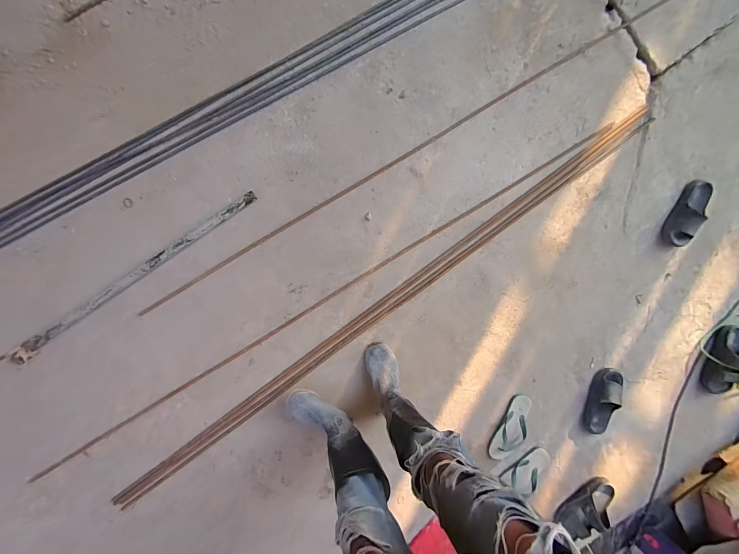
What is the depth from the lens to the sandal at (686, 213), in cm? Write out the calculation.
Opposite edges: (708, 182), (670, 246)
Physical size across the line of sight ≈ 29.4 cm
Size in pixels = √((708 − 670)² + (246 − 182)²) = 74 px
Focal length ≈ 320 px
Distance = focal length × physical size / size in pixels = 320 × 29.4 / 74 = 127.1 cm
